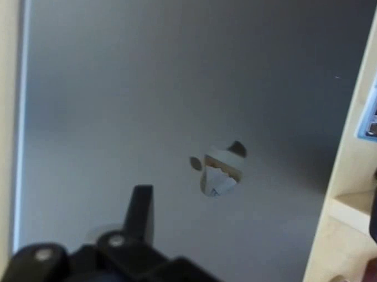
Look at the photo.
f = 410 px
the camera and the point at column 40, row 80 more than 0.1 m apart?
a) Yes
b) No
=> a
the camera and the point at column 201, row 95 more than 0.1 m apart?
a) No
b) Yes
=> b
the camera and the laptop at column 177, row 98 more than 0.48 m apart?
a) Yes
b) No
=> b
